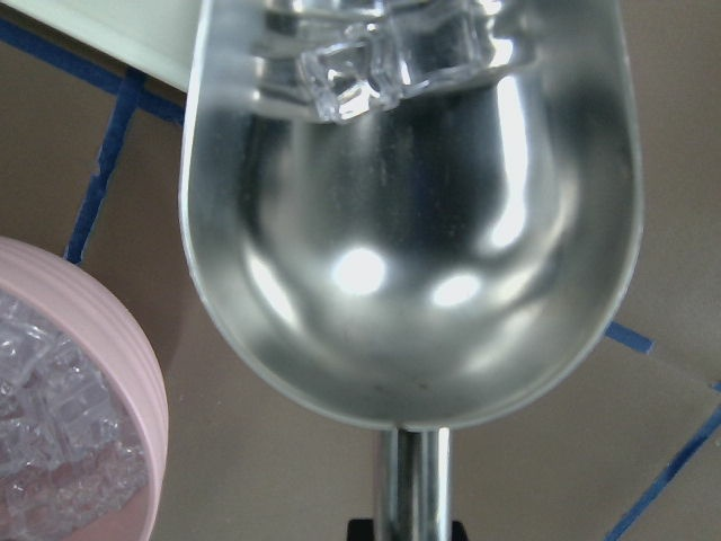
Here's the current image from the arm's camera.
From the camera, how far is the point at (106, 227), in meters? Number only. 0.282
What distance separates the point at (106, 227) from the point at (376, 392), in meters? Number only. 0.226
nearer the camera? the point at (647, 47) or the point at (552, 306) point at (552, 306)
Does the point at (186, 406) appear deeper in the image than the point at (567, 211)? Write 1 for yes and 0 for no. 1
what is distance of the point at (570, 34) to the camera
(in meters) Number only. 0.157
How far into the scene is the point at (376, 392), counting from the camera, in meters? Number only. 0.114
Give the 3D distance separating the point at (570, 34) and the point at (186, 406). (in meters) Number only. 0.285
